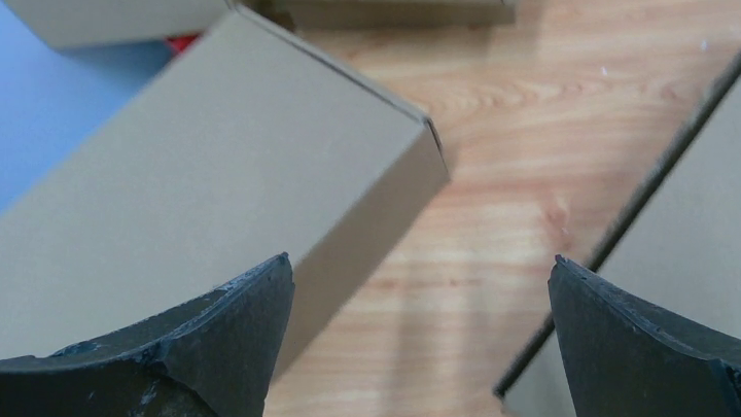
Along the approach direction, how far must the gripper still advance to reach the cardboard seen at (x=265, y=158)?
=> I'd say 0.096m.
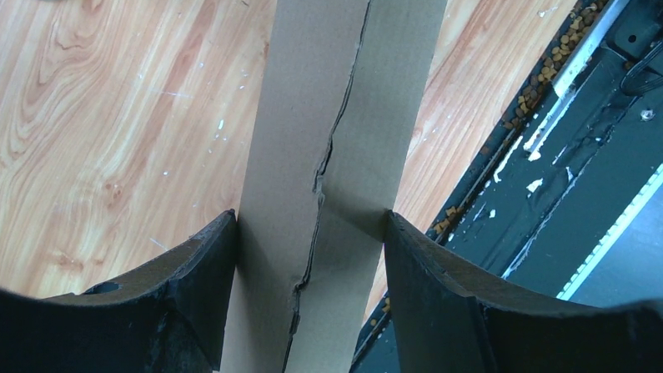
Along the approach direction, how far must the gripper still advance to reach the cardboard seen at (x=357, y=18)?
=> I'd say 0.022m.
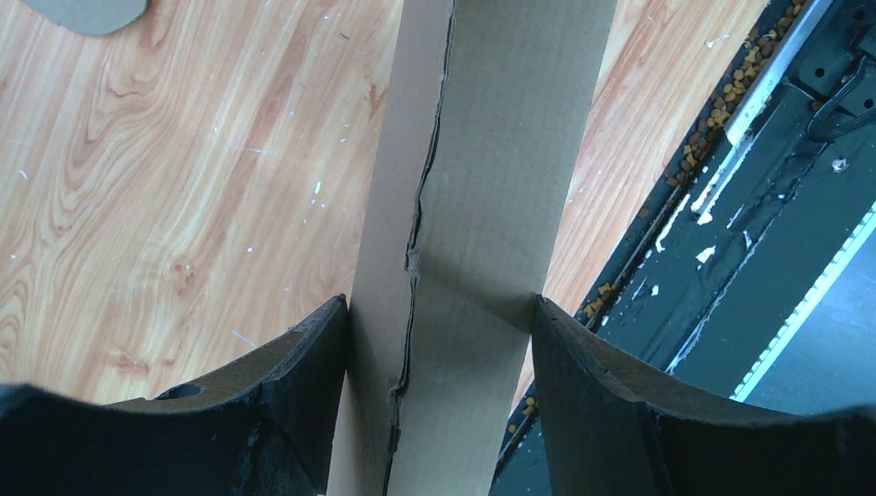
Along the approach direction, how far must the gripper still advance to reach the cardboard seen at (x=497, y=57)?
=> I'd say 0.033m.
